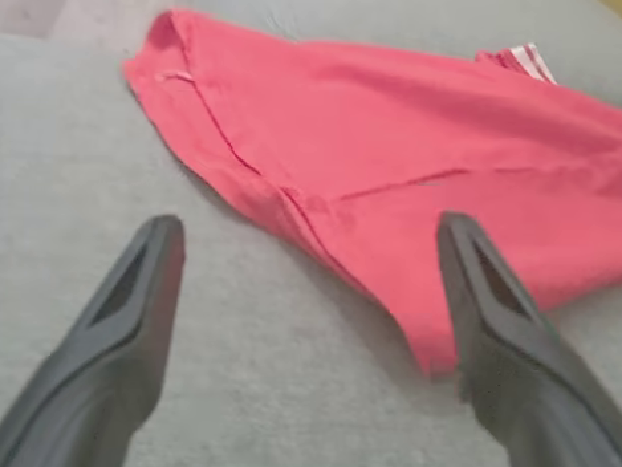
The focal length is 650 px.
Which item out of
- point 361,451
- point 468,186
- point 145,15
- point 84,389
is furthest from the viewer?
point 145,15

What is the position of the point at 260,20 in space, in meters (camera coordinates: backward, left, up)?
(-0.611, 0.049, 0.205)

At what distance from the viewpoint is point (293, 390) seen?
0.669ft

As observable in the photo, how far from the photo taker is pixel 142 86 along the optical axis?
1.095ft

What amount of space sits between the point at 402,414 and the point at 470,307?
127mm

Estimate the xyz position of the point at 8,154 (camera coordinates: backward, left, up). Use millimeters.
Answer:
(-262, 124, 32)

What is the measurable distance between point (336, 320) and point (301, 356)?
0.071ft

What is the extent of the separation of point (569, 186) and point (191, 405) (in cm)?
21.4

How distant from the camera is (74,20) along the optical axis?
122.2 centimetres

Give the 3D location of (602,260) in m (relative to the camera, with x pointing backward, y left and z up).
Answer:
(-0.267, -0.119, -0.011)

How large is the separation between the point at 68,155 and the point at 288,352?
13.1 centimetres

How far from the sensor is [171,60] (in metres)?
0.369

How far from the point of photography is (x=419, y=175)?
283 mm

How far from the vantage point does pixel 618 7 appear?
962 mm

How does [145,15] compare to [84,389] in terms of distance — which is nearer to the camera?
[84,389]

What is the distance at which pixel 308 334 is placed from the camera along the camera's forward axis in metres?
0.222

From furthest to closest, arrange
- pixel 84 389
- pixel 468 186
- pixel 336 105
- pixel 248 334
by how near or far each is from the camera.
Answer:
pixel 336 105
pixel 468 186
pixel 248 334
pixel 84 389

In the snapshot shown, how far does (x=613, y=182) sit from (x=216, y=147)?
19.3 centimetres

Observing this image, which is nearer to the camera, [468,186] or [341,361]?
[341,361]

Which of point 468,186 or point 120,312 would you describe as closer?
point 120,312

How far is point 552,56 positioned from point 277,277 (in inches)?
20.20

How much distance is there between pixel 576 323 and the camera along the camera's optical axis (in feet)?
0.848

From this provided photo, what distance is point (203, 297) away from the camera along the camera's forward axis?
22.4 cm
